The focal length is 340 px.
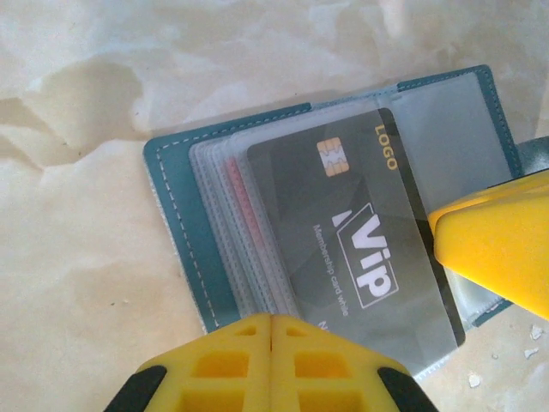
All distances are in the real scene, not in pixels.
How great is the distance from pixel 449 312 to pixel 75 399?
117mm

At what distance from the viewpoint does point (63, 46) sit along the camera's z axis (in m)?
0.094

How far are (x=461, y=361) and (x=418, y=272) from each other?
0.060 meters

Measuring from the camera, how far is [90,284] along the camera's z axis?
0.296 feet

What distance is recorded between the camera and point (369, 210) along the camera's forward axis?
0.105 m

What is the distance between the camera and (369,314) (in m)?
0.103

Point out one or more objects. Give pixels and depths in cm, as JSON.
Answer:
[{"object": "card holder", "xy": [173, 219], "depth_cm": 9.8}, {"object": "dark VIP card", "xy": [360, 241], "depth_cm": 10.3}]

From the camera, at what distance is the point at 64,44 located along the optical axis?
9.4cm

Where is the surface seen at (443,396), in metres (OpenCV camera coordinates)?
(0.069, 0.075, 0.132)

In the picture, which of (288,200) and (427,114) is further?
(427,114)

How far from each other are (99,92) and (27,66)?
18 millimetres

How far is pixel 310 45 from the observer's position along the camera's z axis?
127 mm

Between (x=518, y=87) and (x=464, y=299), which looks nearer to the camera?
(x=464, y=299)

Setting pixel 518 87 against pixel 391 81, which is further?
pixel 518 87

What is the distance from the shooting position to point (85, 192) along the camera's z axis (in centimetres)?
9.2

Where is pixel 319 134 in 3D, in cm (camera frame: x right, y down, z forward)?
(1.5, -2.3, 10.3)

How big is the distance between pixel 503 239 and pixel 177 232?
87 mm

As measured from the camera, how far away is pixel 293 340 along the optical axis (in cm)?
7.5
